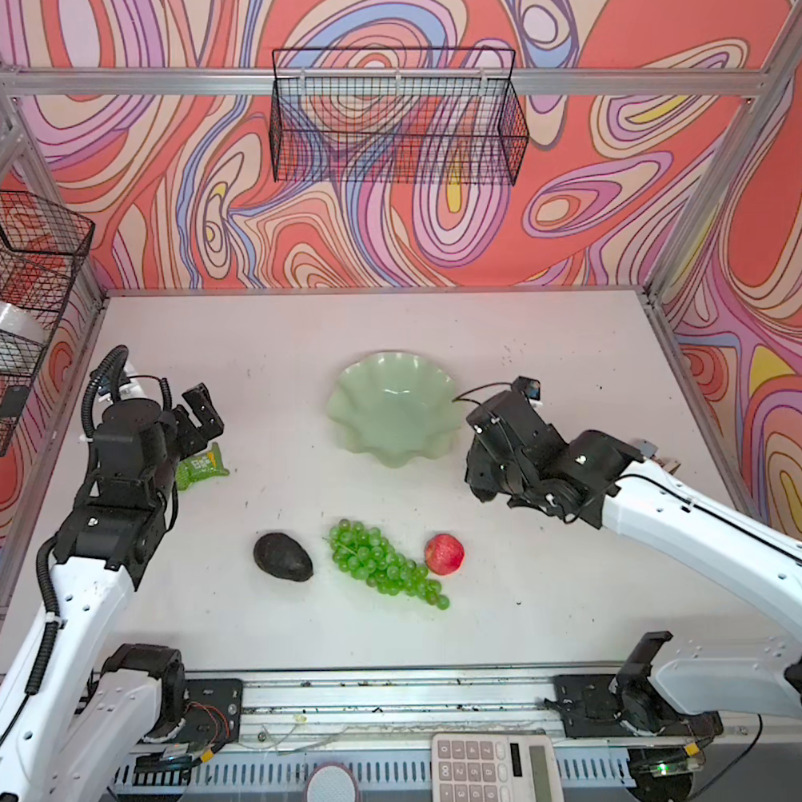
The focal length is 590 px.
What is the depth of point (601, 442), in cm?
57.5
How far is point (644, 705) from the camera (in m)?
0.654
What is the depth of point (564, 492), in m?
0.554
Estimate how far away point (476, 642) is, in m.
0.814
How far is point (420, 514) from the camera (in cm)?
92.7
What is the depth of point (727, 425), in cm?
107.0
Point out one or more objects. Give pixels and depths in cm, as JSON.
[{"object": "red apple", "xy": [444, 552], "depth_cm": 83.4}, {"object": "green grape bunch", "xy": [361, 550], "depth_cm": 82.7}]
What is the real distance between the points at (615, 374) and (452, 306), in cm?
34.9
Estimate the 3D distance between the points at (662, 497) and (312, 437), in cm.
60.2
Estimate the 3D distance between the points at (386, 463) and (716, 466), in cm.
57.1
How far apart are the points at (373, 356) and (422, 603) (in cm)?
43.0
